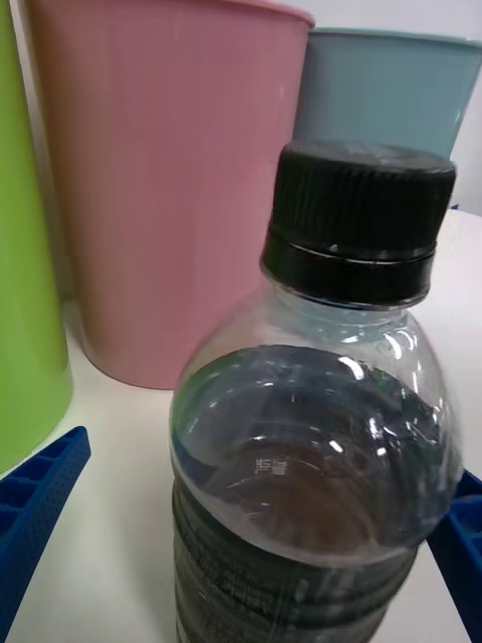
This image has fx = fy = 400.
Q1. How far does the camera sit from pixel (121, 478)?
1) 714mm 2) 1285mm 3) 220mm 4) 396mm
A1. 3

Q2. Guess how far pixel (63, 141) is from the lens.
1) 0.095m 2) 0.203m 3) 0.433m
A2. 2

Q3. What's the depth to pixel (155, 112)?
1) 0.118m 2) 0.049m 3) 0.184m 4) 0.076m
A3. 3

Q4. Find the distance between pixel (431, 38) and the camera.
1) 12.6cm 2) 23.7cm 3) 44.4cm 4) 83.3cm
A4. 2

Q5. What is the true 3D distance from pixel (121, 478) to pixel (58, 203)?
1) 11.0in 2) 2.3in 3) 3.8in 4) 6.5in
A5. 4

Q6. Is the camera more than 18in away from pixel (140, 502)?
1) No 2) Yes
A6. 1

